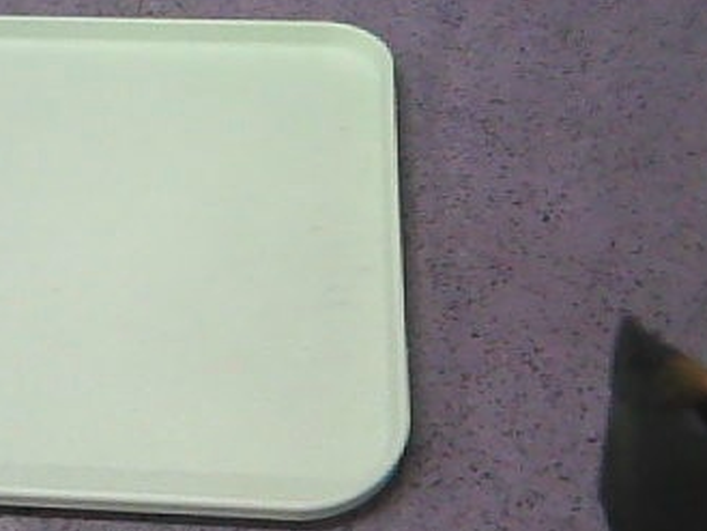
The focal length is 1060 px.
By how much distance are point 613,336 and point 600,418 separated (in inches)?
1.43

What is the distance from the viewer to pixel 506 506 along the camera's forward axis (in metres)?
0.332

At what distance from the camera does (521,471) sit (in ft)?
1.118

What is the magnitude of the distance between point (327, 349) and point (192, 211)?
3.43 inches

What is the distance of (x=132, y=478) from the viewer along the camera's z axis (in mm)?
328

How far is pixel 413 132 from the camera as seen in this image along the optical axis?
1.517ft

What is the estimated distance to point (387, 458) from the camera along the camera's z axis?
0.329 metres

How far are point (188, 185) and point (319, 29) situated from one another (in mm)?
121

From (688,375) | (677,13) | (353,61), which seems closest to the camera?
(688,375)

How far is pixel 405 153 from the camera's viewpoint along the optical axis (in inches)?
17.76

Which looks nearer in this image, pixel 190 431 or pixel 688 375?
pixel 688 375

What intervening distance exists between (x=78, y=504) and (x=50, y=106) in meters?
0.205

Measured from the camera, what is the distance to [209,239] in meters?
0.405

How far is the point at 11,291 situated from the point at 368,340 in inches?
5.15

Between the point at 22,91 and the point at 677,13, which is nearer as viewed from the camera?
the point at 22,91

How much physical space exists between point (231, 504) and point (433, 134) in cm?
20.4

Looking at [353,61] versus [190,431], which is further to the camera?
[353,61]

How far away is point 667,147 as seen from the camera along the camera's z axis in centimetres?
46.0

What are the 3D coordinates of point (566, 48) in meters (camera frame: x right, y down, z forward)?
(0.102, -0.104, 0.514)

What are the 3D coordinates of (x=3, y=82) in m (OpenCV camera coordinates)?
(-0.161, -0.083, 0.469)

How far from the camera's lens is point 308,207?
1.380 feet

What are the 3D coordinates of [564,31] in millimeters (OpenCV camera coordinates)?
(103, -115, 525)

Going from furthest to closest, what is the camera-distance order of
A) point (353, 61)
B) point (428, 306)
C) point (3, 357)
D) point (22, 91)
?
point (353, 61) > point (22, 91) > point (428, 306) > point (3, 357)
